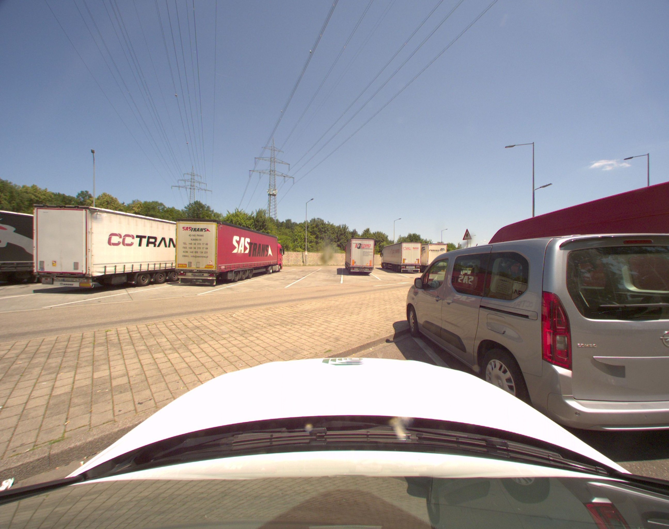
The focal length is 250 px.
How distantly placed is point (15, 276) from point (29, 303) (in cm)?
907

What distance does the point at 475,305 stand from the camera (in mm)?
2946

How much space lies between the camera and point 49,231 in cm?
1143

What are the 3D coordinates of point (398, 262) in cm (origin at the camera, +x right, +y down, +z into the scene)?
(787, -5, 3300)

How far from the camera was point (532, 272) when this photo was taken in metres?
2.17

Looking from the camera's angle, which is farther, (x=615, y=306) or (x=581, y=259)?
(x=581, y=259)

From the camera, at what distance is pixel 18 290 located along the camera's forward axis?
1243 cm

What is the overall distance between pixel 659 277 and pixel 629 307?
620mm

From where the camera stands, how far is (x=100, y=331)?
4978 millimetres

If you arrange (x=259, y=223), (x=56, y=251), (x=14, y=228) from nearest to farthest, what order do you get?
(x=56, y=251) → (x=14, y=228) → (x=259, y=223)

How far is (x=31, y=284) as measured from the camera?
1477 cm

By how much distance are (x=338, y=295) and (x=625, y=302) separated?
964 centimetres

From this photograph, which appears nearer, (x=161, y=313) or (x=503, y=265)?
(x=503, y=265)

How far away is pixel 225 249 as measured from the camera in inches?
634

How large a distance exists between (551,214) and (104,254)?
56.4 feet

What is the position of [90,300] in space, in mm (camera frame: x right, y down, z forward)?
(-10428, 1531, 10513)

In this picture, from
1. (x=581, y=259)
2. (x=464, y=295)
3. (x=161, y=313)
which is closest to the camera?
(x=581, y=259)

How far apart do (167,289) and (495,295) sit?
16.2m

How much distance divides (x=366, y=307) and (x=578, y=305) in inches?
230

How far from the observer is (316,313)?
700cm

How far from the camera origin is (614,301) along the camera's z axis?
1966 mm

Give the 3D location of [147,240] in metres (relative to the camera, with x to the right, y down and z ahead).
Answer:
(-11.19, -1.32, 14.60)

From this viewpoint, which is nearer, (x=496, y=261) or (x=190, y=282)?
(x=496, y=261)
